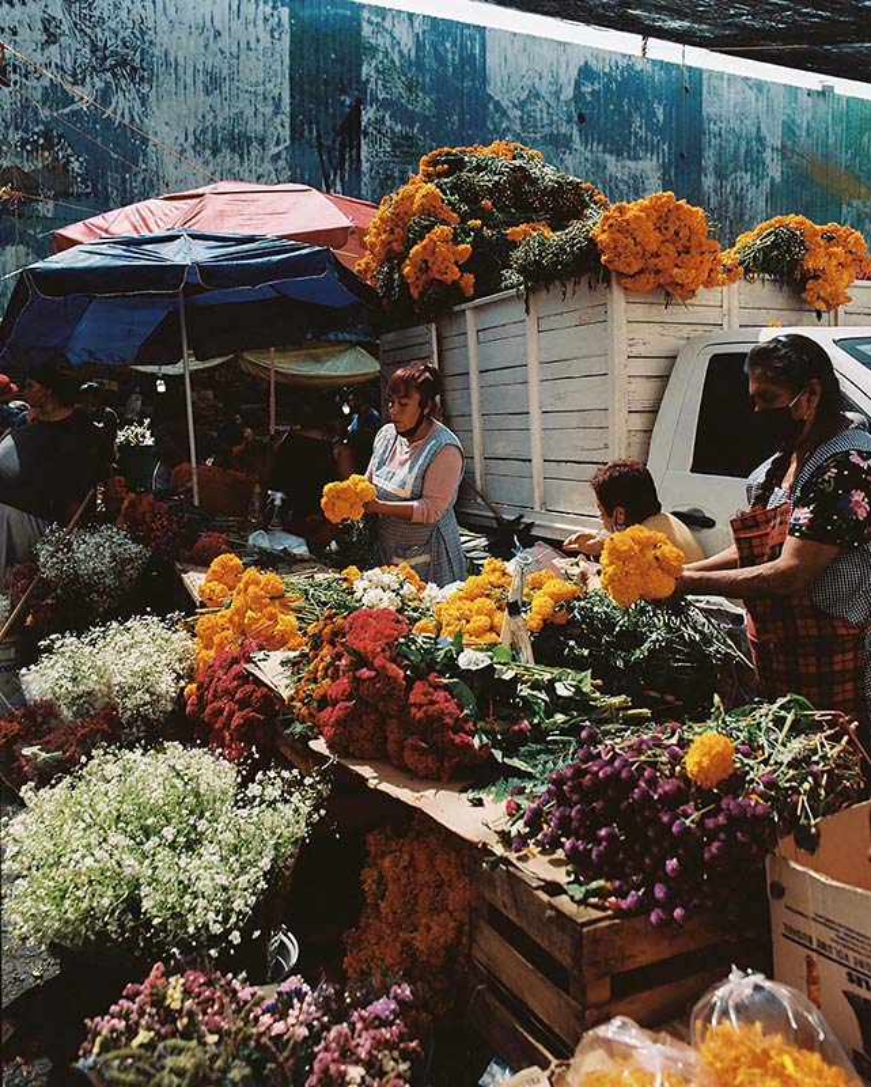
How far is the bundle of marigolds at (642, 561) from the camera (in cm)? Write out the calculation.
Edge pixels: (599, 564), (684, 564)
Real size ≈ 24.6 cm
Size in pixels = 684 - 599 = 85 px
Focal length ≈ 920 px
Distance = focal length * real size / size in pixels = 920 * 24.6 / 85 = 266.3 cm
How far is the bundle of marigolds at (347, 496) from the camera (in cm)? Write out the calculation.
Edge pixels: (321, 498), (375, 498)
Real size ≈ 25.0 cm
Size in pixels = 375 - 321 = 54 px
Distance = focal length * real size / size in pixels = 920 * 25.0 / 54 = 425.9 cm
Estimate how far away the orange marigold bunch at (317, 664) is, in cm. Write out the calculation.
Edge pixels: (334, 613), (295, 719)
Real size ≈ 36.8 cm
Size in pixels = sqrt((334 - 295)^2 + (719 - 613)^2) = 113 px
Distance = focal length * real size / size in pixels = 920 * 36.8 / 113 = 299.6 cm
